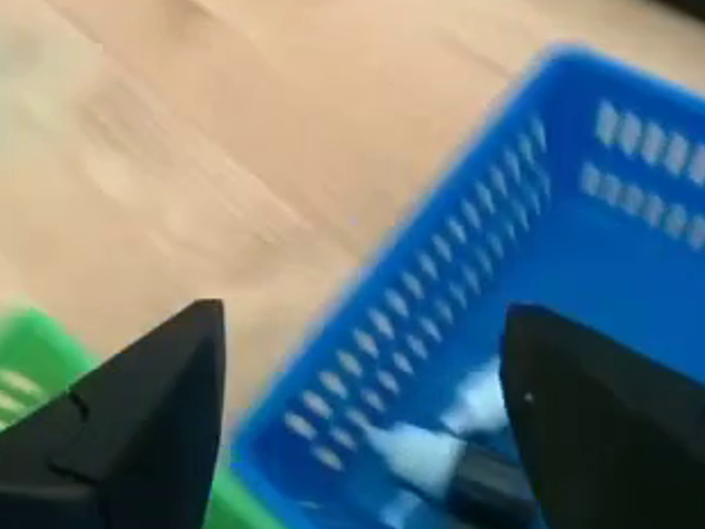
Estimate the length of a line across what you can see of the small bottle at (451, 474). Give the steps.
True span ≈ 1.7 cm
Edges: (440, 500), (465, 443)
Span in the image = √((465 - 440)² + (500 - 443)²) = 62 px
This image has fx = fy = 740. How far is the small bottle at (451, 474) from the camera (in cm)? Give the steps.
Depth = focal length × true span / span in the image = 740 × 1.7 / 62 = 20.3 cm
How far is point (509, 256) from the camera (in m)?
0.241
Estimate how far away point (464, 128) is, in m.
0.279
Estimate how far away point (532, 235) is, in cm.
24.5
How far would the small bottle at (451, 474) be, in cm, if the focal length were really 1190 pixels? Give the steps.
Depth = focal length × true span / span in the image = 1190 × 1.7 / 62 = 32.6 cm
